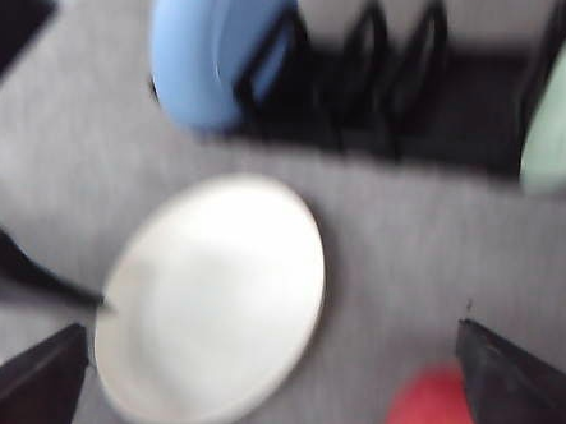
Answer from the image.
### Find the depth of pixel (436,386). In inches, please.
Maybe 11.2 in.

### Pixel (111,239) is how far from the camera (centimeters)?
The camera is 55.0 cm from pixel (111,239).

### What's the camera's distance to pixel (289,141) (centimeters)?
About 48.5 cm.

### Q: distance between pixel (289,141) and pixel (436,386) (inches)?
Around 10.1 in.

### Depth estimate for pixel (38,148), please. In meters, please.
Maybe 0.705 m.

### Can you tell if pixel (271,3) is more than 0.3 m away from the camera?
yep

